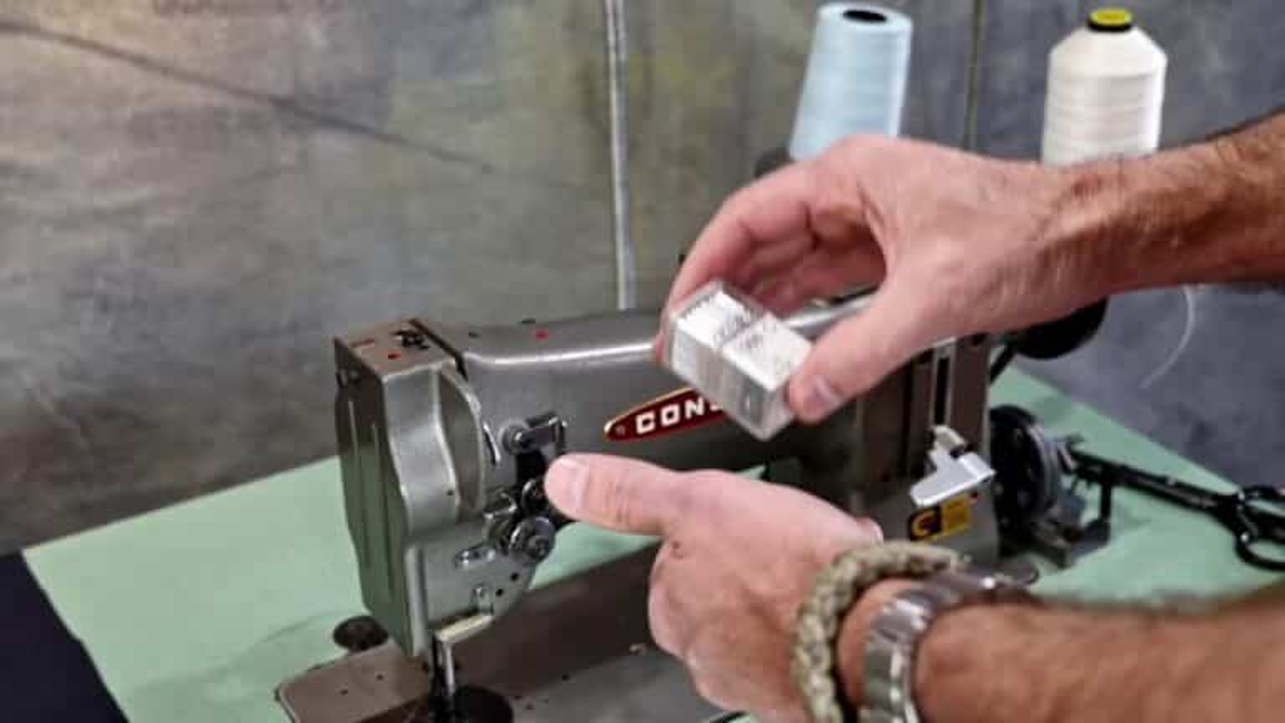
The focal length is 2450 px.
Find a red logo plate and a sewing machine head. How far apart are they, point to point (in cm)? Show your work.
Red logo plate: pixel (663, 417), depth ≈ 154.9 cm
Sewing machine head: pixel (608, 399), depth ≈ 152.0 cm
Offset in the image plane ≈ 3.7 cm
Depth offset = 154.9 - 152.0 = 2.9 cm
Total distance = sqrt(offset in the image plane^2 + depth offset^2) = sqrt(3.7^2 + 2.9^2) = 4.7 cm
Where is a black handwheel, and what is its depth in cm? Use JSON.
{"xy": [1023, 467], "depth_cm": 178.6}
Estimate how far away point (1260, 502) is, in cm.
181.6
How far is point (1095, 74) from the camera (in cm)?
192.1
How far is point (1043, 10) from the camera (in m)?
2.139
